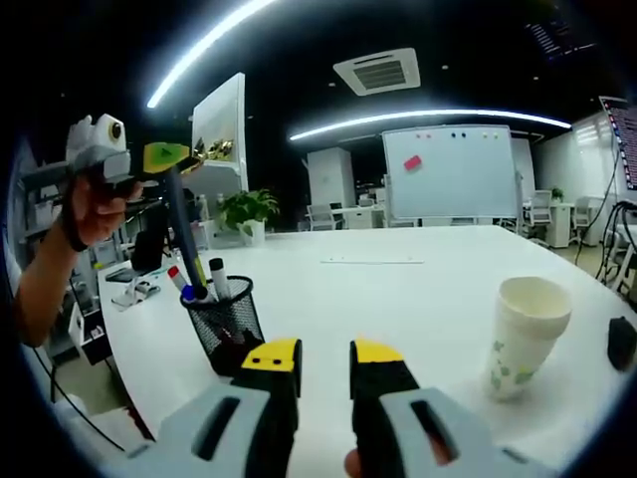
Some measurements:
<question>Estimate the real-world distance between point (314, 348) and point (369, 197).</question>
<answer>around 19.6 ft</answer>
<question>Tell me the distance from the viewpoint to point (314, 348).</question>
<answer>around 0.8 ft</answer>
<question>depth from camera for point (260, 104)</question>
<answer>around 9.3 ft</answer>
<question>Estimate how far from the lens point (198, 203) is.</question>
<answer>around 3.9 ft</answer>
<question>Is point (242, 86) more than 2.3 ft from where the picture was taken?</question>
<answer>yes</answer>
<question>Nearer to camera: point (203, 92), or point (369, 197)?</question>
<answer>point (203, 92)</answer>
